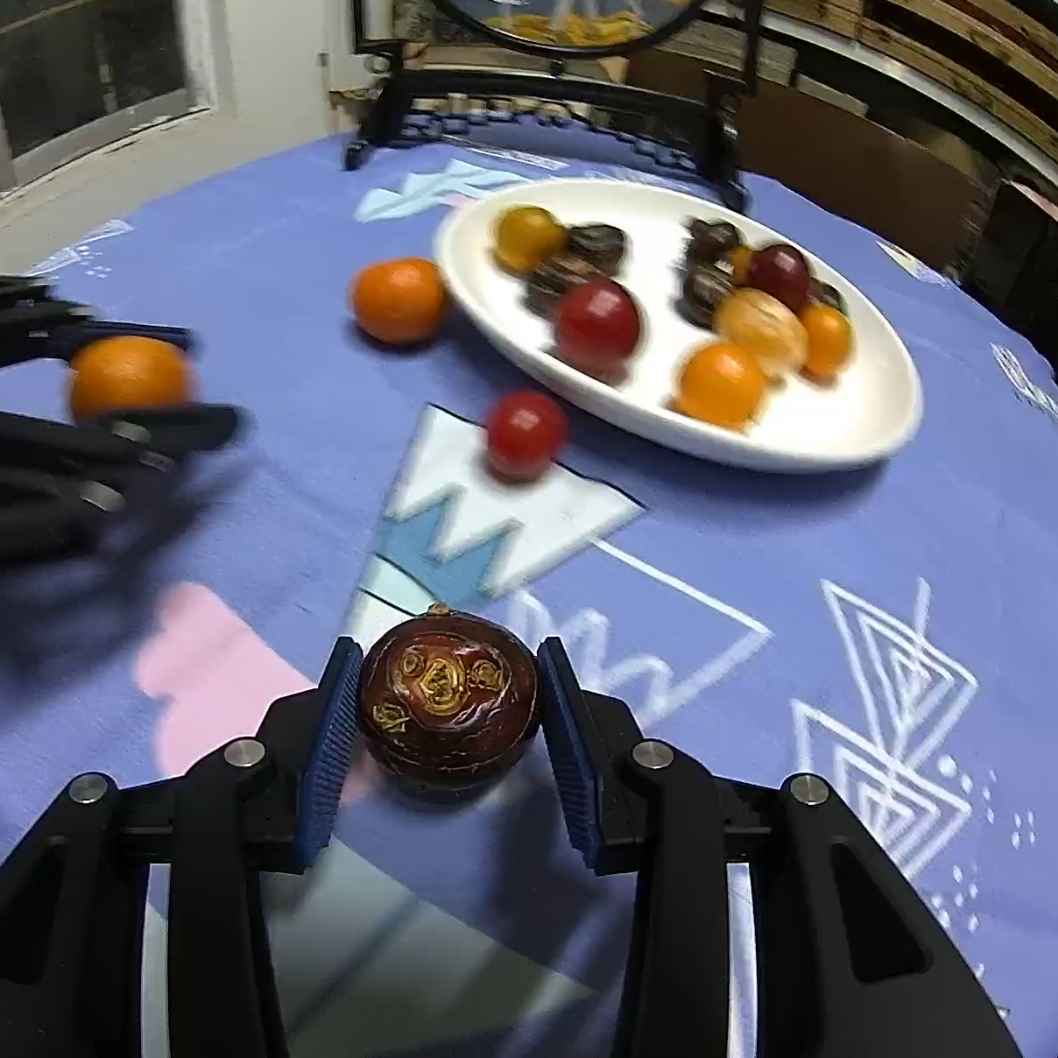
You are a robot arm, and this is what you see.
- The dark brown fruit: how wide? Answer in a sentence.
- In reality, the dark brown fruit is 3.7 centimeters wide.
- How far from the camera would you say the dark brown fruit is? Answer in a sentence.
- The dark brown fruit lies at roughly 10.3 centimeters from the camera.
